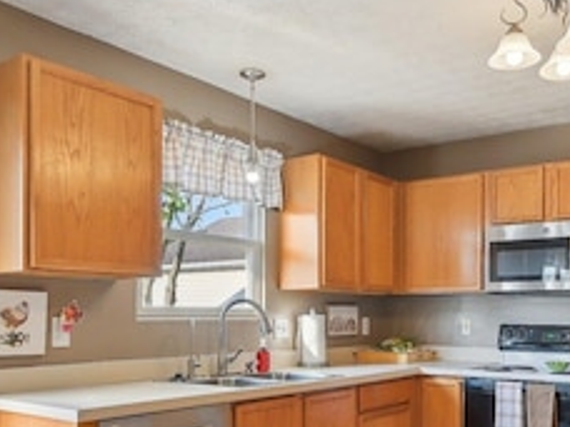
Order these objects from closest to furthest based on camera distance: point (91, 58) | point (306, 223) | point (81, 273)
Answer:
1. point (81, 273)
2. point (91, 58)
3. point (306, 223)

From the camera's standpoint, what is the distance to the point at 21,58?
2561mm

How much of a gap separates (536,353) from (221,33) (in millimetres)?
2578

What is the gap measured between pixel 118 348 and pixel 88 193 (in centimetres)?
74

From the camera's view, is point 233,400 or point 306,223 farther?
point 306,223

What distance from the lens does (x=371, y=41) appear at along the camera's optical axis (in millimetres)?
3001

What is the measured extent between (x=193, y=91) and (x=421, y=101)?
48.0 inches

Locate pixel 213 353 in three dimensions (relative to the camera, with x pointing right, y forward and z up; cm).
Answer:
(-35, 340, -73)

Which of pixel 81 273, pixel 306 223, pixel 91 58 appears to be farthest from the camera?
pixel 306 223

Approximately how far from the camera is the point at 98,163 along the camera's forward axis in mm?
2684

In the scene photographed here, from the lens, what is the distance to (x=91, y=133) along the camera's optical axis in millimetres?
2679

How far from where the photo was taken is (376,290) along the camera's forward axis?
13.7ft

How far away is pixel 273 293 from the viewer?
152 inches

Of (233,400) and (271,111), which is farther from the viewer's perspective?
(271,111)

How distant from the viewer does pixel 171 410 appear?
7.91 feet

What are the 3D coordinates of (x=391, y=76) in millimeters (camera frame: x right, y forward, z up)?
(539, 3396, 645)

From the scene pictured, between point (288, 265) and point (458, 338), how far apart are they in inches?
54.0

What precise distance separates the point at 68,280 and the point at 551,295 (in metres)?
2.79

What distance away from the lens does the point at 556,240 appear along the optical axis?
12.1 feet

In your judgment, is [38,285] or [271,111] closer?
[38,285]

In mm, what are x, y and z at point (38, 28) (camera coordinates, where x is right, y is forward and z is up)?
(-947, 2908, 690)

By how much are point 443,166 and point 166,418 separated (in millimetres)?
2917

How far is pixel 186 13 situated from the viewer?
2.83 m
